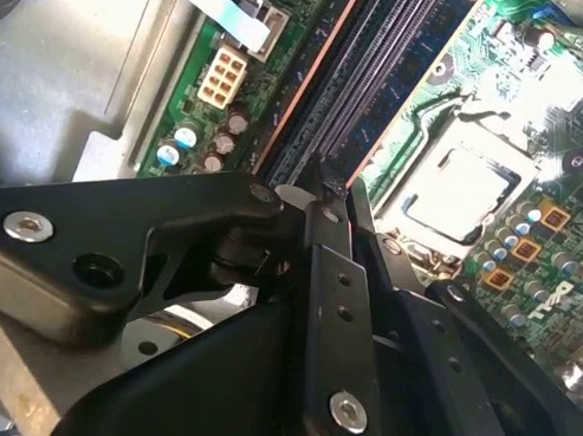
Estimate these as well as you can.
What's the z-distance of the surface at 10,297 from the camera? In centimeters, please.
Estimated at 6.7 centimeters.
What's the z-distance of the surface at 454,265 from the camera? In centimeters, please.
Estimated at 21.0 centimeters.
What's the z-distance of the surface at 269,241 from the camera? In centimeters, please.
Estimated at 10.9 centimeters.
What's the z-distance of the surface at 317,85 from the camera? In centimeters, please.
Estimated at 16.3 centimeters.
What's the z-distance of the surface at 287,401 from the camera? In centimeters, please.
Estimated at 6.7 centimeters.
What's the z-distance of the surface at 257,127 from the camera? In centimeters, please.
Estimated at 16.8 centimeters.
